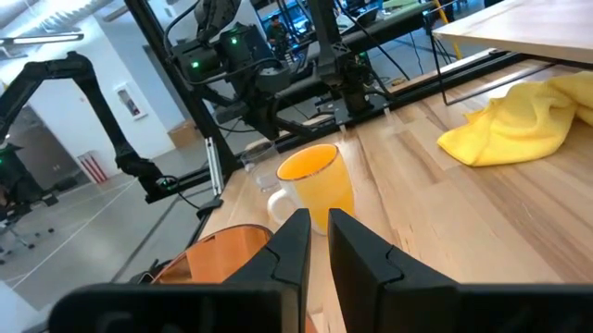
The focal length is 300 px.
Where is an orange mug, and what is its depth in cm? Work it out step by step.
Location: (315, 185)
Endpoints: (282, 189), (351, 189)
Size in the image = 351 - 282 = 69 px
Real size ≈ 8.8 cm
Distance from the camera = focal length · real size / size in the image = 300 · 8.8 / 69 = 38.3 cm
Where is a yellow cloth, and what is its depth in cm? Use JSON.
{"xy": [519, 129], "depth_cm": 39.8}
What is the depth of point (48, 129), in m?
4.629
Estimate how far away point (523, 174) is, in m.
0.355
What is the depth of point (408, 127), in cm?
59.3
